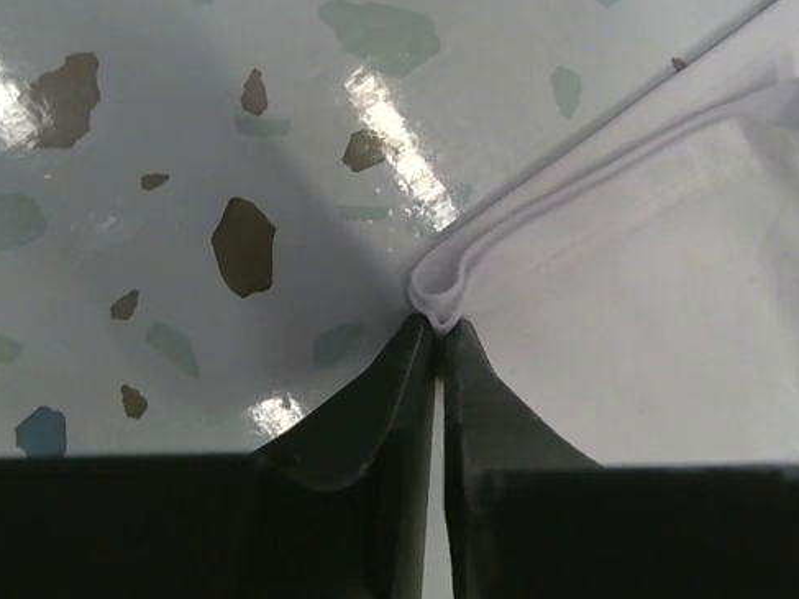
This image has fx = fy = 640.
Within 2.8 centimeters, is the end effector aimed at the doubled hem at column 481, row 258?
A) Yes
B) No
A
